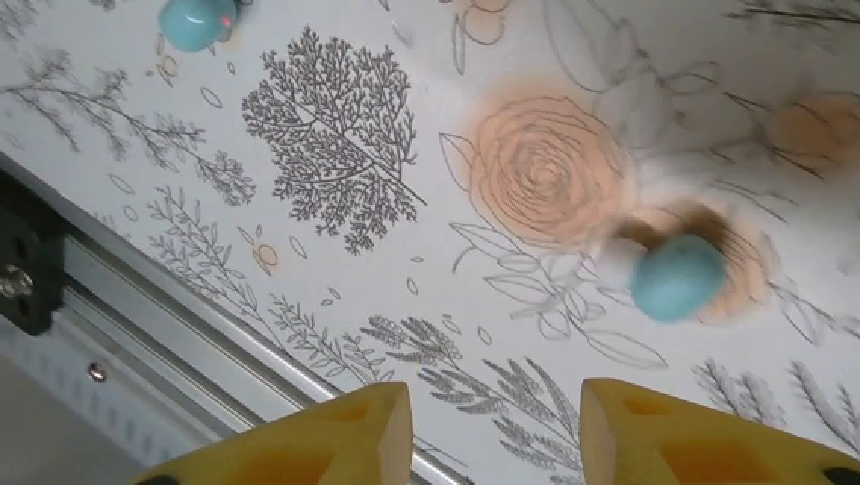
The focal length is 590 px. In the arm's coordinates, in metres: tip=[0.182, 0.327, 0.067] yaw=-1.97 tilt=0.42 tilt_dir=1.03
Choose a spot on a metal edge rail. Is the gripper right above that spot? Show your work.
Metal edge rail: pixel (182, 334)
Going straight down, the gripper lands at: (589, 245)
Error right in the picture ≈ -0.158 m
Error up in the picture ≈ -0.070 m
Picture right, in the arm's axes = (cos(yaw), sin(yaw)) = (cos(-1.97), sin(-1.97)) = (-0.389, -0.921)
Picture up, in the arm's axes = (-sin(yaw), cos(yaw)) = (0.921, -0.389)
Move = error right · picture right + error up · picture up = -0.158 · (-0.389, -0.921) + (-0.070) · (0.921, -0.389) = (-0.003, 0.173) m
New position = tip + move = (0.182, 0.327) + (-0.003, 0.173) = (0.179, 0.500) m
Length of the move = √((-0.003)² + 0.173²) = 0.173 m
Lined up (within 0.02 m)? 0.173 ≥ 0.02, so no
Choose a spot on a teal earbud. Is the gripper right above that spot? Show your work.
Teal earbud: pixel (677, 276)
Going straight down, the gripper lands at: (589, 245)
Error right in the picture ≈ 0.023 m
Error up in the picture ≈ 0.003 m
Picture right, in the arm's axes = (cos(yaw), sin(yaw)) = (cos(-1.97), sin(-1.97)) = (-0.389, -0.921)
Picture up, in the arm's axes = (-sin(yaw), cos(yaw)) = (0.921, -0.389)
Move = error right · picture right + error up · picture up = 0.023 · (-0.389, -0.921) + 0.003 · (0.921, -0.389) = (-0.006, -0.022) m
New position = tip + move = (0.182, 0.327) + (-0.006, -0.022) = (0.176, 0.305) m
Length of the move = √((-0.006)² + (-0.022)²) = 0.023 m
Lined up (within 0.02 m)? 0.023 ≥ 0.02, so no
